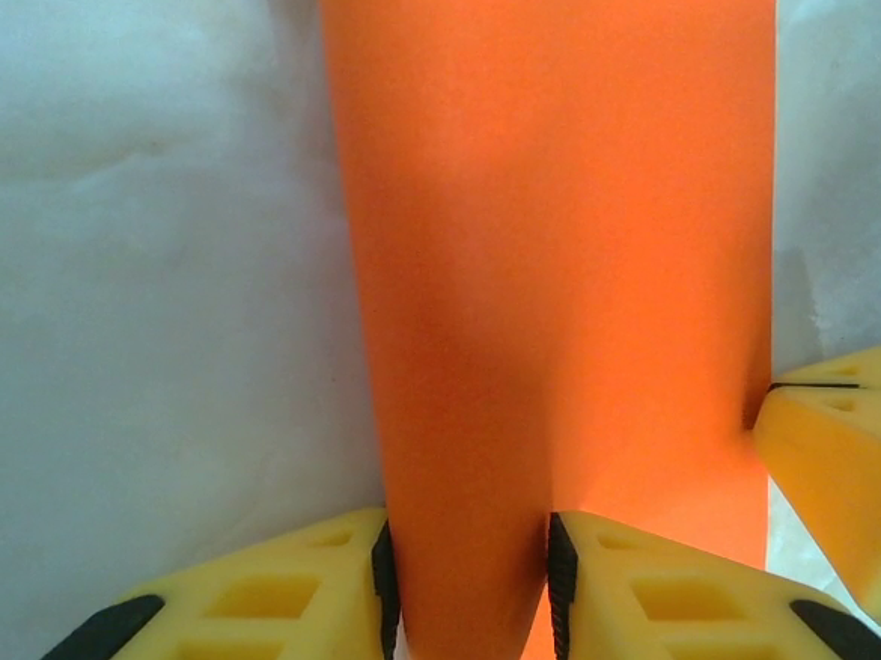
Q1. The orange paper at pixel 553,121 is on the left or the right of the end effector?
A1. right

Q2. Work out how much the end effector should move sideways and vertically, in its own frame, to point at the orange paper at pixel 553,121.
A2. 0.4 inches to the right and 2.4 inches up

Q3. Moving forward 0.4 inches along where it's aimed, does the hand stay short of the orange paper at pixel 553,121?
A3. yes

